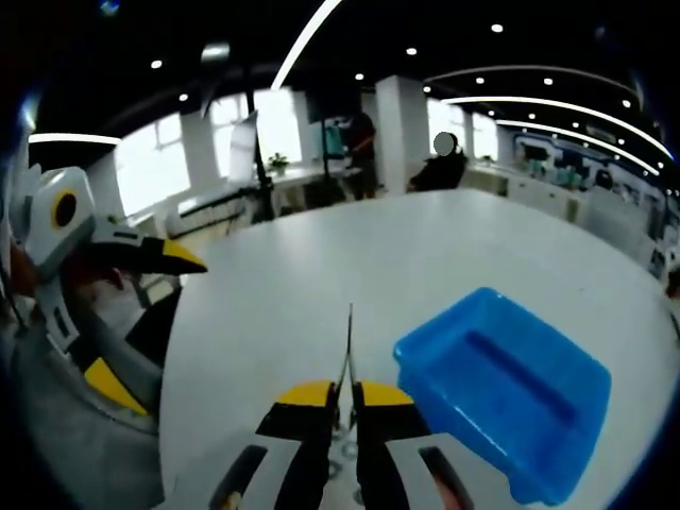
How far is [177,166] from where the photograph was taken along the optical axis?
3040mm

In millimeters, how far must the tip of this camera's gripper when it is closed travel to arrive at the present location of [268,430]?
76

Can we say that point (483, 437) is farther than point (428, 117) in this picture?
No

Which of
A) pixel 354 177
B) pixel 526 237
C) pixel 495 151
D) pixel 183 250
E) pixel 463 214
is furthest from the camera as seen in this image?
pixel 495 151

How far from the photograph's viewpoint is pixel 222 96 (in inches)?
109.40

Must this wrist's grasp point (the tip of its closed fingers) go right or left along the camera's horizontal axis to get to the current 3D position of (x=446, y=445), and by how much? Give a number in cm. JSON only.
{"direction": "right", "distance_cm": 2.6}

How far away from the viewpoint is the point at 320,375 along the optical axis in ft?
0.61

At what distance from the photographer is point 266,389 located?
17.3 cm

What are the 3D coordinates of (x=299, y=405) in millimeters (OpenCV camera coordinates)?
(-17, 52, 75)

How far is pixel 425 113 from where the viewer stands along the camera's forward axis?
3236 millimetres

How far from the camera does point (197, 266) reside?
0.576 feet

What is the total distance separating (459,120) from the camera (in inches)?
160.59

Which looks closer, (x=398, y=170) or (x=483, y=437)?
(x=483, y=437)

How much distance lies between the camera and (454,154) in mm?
1456

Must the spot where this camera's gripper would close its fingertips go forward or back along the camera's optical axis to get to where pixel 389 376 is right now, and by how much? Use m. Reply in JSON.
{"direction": "forward", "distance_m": 0.053}

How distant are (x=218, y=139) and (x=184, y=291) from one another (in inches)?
167.93

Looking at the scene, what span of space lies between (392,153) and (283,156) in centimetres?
203.2

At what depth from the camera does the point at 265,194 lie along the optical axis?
0.76 m

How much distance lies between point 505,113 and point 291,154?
17.693 feet

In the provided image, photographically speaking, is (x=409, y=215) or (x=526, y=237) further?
(x=409, y=215)

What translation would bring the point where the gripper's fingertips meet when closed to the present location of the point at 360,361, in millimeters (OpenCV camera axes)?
(12, 23, 71)

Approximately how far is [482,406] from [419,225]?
430 mm

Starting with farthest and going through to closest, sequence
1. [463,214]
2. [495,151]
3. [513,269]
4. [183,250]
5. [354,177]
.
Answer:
[495,151] → [354,177] → [463,214] → [513,269] → [183,250]

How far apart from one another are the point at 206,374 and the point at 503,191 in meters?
4.09

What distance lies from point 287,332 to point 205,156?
4.46 metres

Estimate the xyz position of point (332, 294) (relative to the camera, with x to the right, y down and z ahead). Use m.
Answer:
(-0.015, 0.032, 0.294)

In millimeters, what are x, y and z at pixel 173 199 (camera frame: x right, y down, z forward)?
(-3262, -1372, 3262)
